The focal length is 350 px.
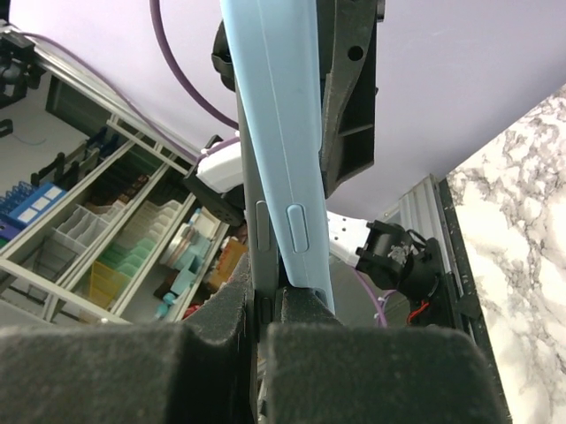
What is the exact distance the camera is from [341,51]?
0.589 ft

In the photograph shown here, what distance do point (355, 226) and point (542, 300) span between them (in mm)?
248

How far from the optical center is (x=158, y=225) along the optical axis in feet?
8.124

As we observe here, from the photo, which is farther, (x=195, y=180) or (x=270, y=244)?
(x=195, y=180)

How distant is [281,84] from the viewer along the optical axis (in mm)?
62

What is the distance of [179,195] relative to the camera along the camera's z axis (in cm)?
280.2

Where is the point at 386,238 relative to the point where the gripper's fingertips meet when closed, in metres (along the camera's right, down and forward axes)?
(0.158, 0.017, 0.370)

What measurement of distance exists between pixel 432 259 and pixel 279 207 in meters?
0.584

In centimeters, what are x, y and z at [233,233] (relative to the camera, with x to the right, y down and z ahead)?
(-42.1, 15.9, 279.6)

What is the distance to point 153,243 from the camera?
7.665 ft

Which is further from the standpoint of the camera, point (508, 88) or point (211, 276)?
point (211, 276)

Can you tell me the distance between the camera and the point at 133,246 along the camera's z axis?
91.47 inches

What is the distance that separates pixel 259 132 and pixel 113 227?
2385 millimetres

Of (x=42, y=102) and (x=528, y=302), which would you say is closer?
(x=528, y=302)

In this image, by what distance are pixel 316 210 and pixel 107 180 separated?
108.16 inches

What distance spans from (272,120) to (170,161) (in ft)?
9.155

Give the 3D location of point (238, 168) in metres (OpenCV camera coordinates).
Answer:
(-0.065, -0.063, 0.480)

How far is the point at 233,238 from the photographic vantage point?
263.4 centimetres

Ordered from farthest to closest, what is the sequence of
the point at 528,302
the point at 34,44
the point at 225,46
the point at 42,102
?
the point at 42,102 > the point at 34,44 > the point at 528,302 > the point at 225,46

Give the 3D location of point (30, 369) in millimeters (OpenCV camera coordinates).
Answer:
(-24, 14, 32)

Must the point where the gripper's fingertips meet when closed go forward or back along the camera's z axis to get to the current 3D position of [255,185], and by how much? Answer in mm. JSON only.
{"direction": "back", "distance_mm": 67}

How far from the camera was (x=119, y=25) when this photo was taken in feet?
2.209

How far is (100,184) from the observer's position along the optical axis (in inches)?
96.29

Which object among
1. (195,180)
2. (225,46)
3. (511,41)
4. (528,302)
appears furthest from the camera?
(511,41)

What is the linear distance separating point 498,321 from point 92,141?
2.940 metres

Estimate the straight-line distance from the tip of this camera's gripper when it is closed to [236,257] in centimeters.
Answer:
243.8

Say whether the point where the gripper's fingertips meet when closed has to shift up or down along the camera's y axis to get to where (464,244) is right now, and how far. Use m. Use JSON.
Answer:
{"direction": "down", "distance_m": 0.030}
